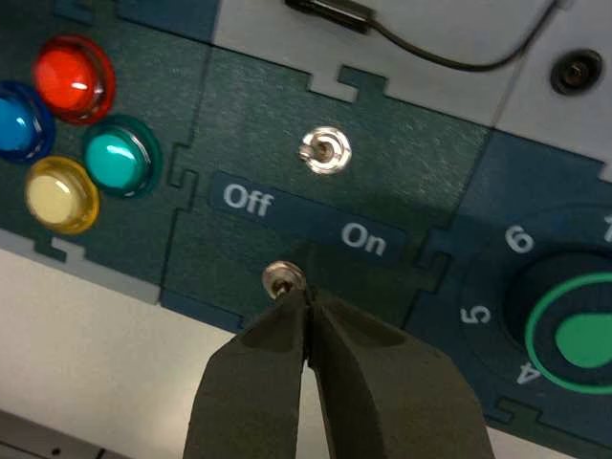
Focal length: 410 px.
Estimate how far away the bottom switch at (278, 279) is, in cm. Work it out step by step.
Physical size ≈ 1.7 cm
Endpoints: (263, 285), (303, 270)
Apparent size = √((303 − 263)² + (285 − 270)²) = 43 px
Distance from the camera = focal length × physical size ÷ apparent size = 410 × 1.7 ÷ 43 = 16.2 cm
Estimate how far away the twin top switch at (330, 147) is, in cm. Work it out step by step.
Physical size ≈ 1.7 cm
Endpoints: (304, 161), (347, 139)
Apparent size = √((347 − 304)² + (161 − 139)²) = 48 px
Distance from the camera = focal length × physical size ÷ apparent size = 410 × 1.7 ÷ 48 = 14.5 cm
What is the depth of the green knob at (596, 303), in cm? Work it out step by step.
Physical size ≈ 4.5 cm
Endpoints: (595, 255), (599, 394)
Apparent size = √((599 − 595)² + (394 − 255)²) = 139 px
Distance from the camera = focal length × physical size ÷ apparent size = 410 × 4.5 ÷ 139 = 13.3 cm
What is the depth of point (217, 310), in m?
0.174
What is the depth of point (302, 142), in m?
0.147
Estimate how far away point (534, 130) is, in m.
0.131
